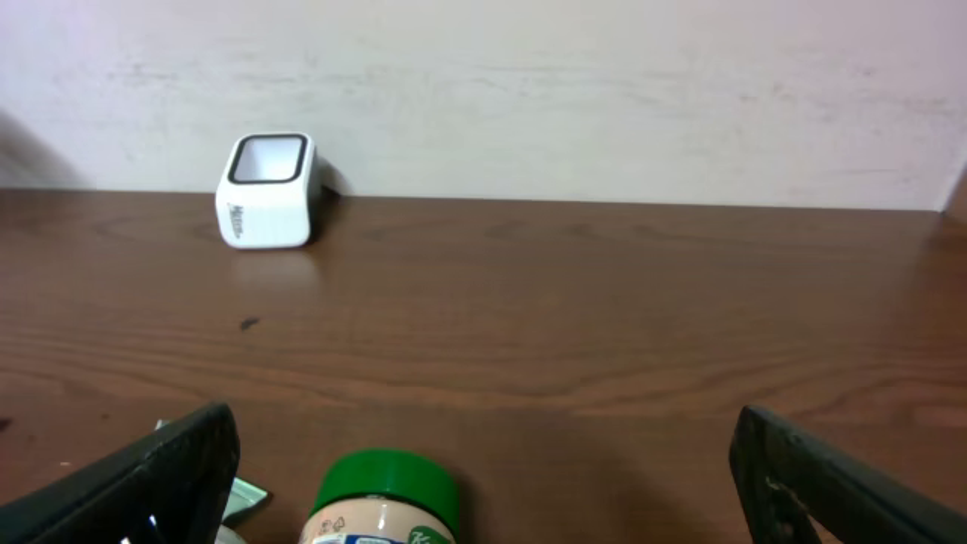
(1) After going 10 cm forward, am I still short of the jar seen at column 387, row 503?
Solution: No
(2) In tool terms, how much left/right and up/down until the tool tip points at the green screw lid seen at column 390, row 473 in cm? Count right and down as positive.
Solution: (-3.7, 9.2)
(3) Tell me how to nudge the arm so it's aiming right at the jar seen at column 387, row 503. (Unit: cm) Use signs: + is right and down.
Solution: (-3.7, 9.4)
